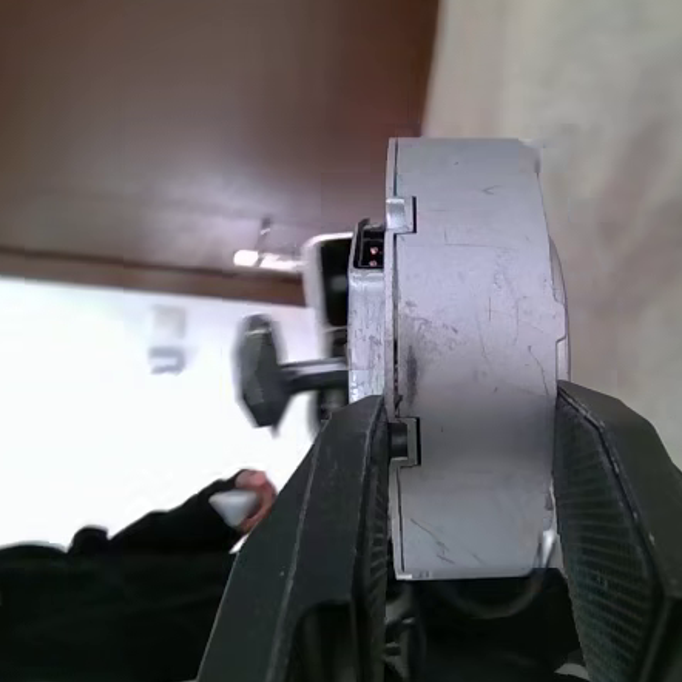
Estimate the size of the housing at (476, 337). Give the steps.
Actual size ≈ 8.5 cm
Edge pixels: (476, 139), (476, 576)
Size in pixels = 576 − 139 = 437 px
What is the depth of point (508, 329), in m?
0.099
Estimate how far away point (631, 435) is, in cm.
7.7
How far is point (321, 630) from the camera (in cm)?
6.0
